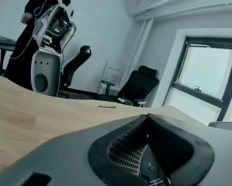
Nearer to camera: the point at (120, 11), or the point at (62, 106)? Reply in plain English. Of the point at (120, 11) and the point at (62, 106), the one in front from the camera's view is the point at (62, 106).
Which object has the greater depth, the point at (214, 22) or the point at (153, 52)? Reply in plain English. From the camera's viewpoint, the farther of the point at (214, 22) and the point at (153, 52) is the point at (153, 52).
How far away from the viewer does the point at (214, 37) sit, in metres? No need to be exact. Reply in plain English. The distance between the lens and the point at (214, 37) is 0.9 meters.
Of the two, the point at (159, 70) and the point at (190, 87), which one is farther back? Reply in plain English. Out of the point at (159, 70) and the point at (190, 87), the one further from the camera is the point at (159, 70).
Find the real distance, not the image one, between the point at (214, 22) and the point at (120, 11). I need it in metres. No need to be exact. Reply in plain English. The real-world distance between the point at (214, 22) and the point at (120, 11) is approximately 1.9 meters.
